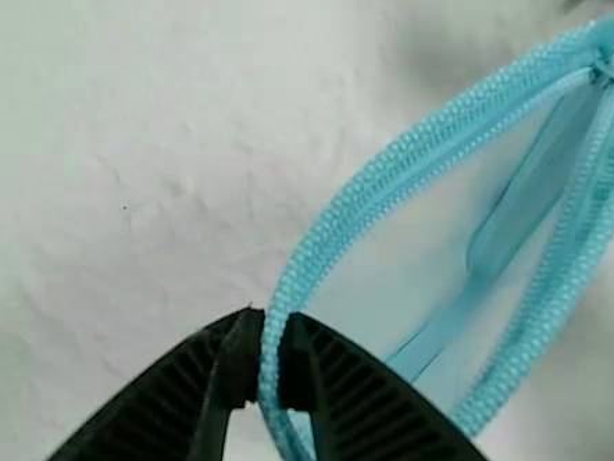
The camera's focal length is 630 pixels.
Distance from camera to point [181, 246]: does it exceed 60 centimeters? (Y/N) N
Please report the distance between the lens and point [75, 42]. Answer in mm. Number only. 342
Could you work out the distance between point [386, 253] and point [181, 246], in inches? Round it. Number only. 4
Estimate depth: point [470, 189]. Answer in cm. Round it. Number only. 31
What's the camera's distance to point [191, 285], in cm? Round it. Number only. 31
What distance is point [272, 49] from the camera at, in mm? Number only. 333
